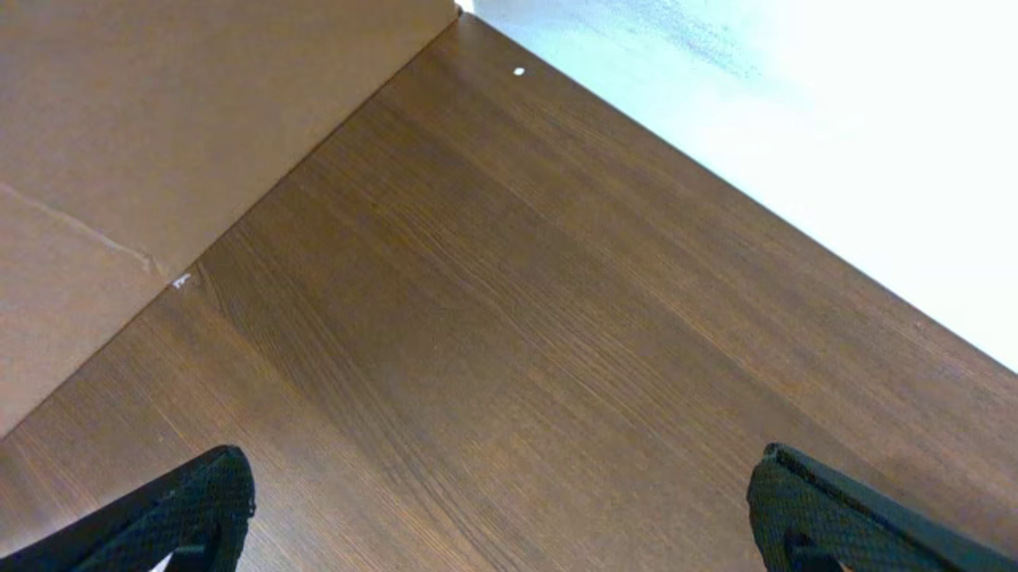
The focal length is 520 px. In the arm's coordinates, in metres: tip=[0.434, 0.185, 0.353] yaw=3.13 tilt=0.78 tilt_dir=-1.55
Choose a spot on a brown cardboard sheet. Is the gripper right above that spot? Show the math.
Brown cardboard sheet: at (170, 97)
Where the gripper would land: (519, 464)
Error right in the picture ≈ -0.268 m
Error up in the picture ≈ 0.263 m
Picture right, in the arm's axes = (cos(yaw), sin(yaw)) = (cos(3.13), sin(3.13)) = (-1.000, 0.012)
Picture up, in the arm's axes = (-sin(yaw), cos(yaw)) = (-0.012, -1.000)
Move = error right × picture right + error up × picture up = -0.268 × (-1.000, 0.012) + 0.263 × (-0.012, -1.000) = (0.265, -0.266) m
Target = tip + move = (0.434, 0.185) + (0.265, -0.266) = (0.699, -0.081) m
Length of the move = √(0.265² + (-0.266)²) = 0.375 m
Lined up (within 0.02 m)? 0.375 ≥ 0.02, so no
